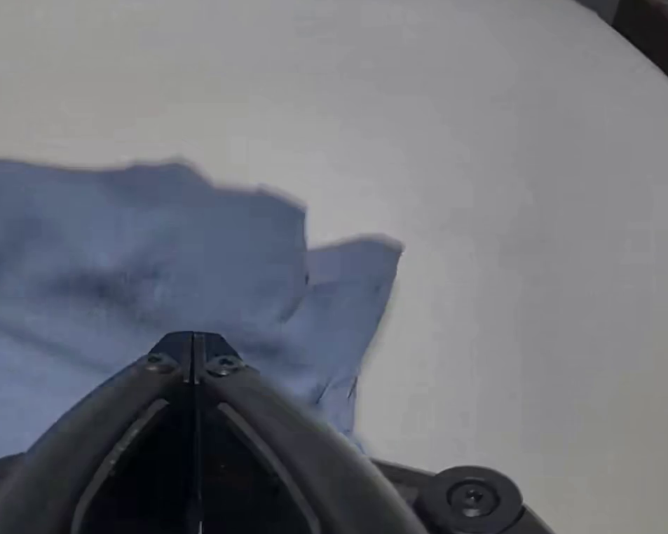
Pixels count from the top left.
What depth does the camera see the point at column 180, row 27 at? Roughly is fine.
30 centimeters
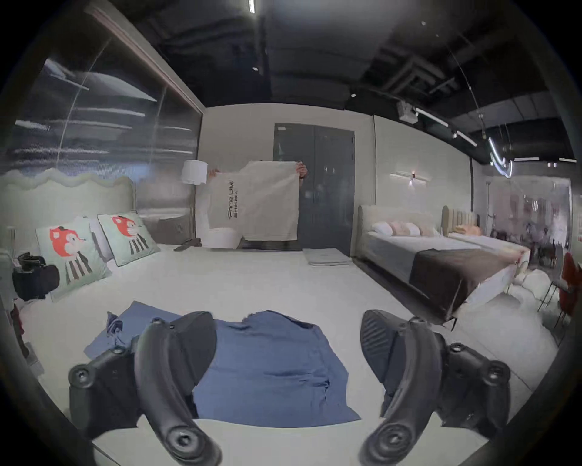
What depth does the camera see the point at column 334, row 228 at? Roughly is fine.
295 centimeters
